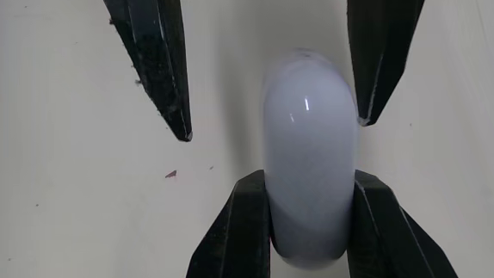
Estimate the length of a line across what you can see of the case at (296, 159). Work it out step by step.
Physical size ≈ 2.0 cm
Opposite edges: (263, 159), (355, 159)
Size in pixels = 355 - 263 = 92 px
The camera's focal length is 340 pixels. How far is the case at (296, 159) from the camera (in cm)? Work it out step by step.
Depth = focal length × physical size / size in pixels = 340 × 2.0 / 92 = 7.4 cm
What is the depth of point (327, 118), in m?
0.069
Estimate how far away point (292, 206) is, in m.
0.073
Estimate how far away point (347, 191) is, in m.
0.074
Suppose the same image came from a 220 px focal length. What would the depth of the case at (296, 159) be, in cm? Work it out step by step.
Depth = focal length × physical size / size in pixels = 220 × 2.0 / 92 = 4.8 cm
